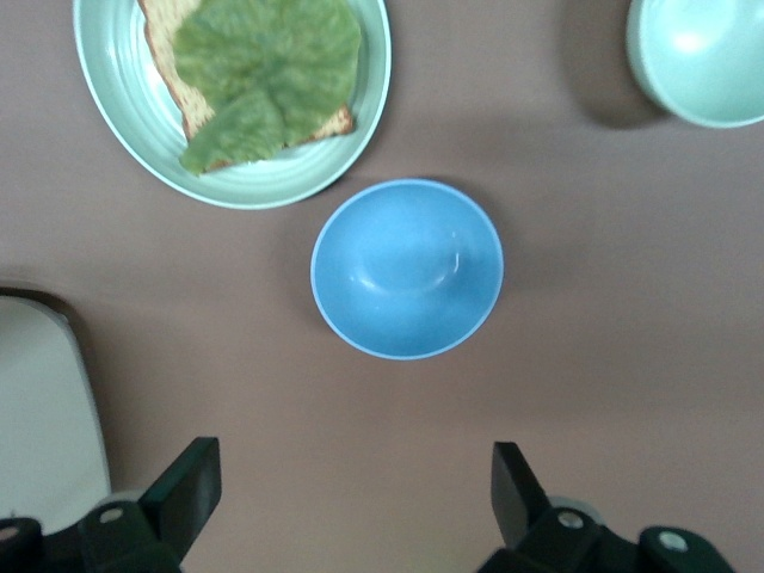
| sideways offset of the blue bowl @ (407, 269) from fingertips | Right by 1 inch. |
| Camera frame vertical offset sign from the tool axis for the blue bowl | Up. |
| the blue bowl distance along gripper axis | 8 inches. |
